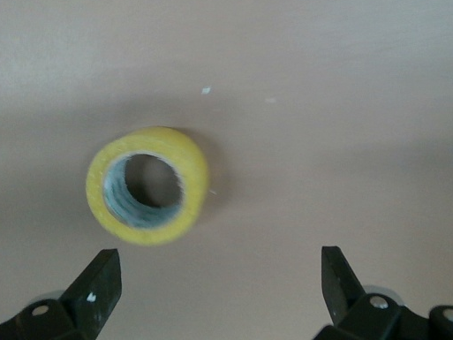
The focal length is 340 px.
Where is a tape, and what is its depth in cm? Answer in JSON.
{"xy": [140, 224], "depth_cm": 32.2}
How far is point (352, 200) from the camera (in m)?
0.35
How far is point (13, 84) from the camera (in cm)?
35.1
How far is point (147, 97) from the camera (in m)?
0.35
